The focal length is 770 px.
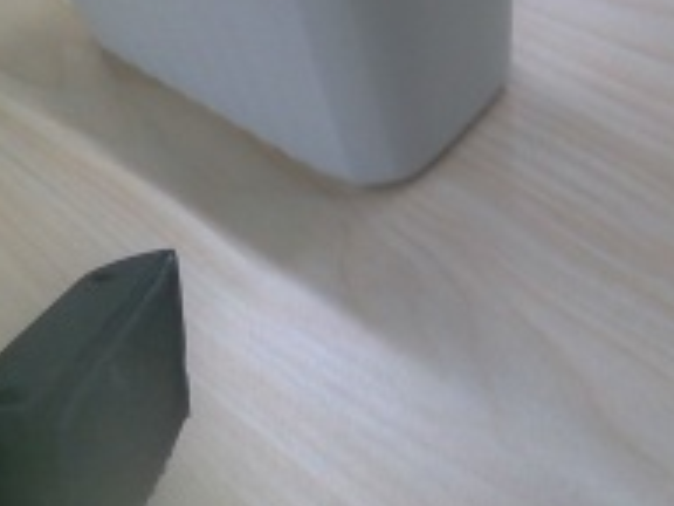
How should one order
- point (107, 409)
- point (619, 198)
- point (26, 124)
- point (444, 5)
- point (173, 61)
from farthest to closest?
point (26, 124) → point (173, 61) → point (619, 198) → point (444, 5) → point (107, 409)

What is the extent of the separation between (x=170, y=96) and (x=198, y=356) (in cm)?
9.6

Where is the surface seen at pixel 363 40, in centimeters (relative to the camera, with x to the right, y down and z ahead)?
(0.6, -4.6, 16.4)

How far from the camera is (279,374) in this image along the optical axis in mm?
184

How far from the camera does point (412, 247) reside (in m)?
0.197

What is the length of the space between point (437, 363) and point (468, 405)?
0.51 inches

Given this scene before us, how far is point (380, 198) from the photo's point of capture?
208mm

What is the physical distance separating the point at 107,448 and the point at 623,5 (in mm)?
218

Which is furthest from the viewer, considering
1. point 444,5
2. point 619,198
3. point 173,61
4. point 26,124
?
point 26,124

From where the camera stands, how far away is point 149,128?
24.1 cm

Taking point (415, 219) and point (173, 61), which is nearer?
point (415, 219)

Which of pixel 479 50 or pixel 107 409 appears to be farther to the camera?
pixel 479 50

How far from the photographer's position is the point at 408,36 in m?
0.170

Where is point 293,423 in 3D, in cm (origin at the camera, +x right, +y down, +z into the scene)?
(-1.0, 3.9, 17.6)

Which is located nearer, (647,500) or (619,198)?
(647,500)

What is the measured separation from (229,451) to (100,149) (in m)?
0.112

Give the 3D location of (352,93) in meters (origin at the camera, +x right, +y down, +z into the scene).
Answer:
(0.004, -0.037, 0.176)

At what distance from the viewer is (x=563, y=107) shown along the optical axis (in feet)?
0.705

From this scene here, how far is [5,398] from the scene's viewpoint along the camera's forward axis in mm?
69

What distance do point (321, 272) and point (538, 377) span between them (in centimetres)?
6.1

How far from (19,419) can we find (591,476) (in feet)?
0.407

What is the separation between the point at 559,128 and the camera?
210 mm

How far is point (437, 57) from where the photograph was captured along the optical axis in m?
0.181
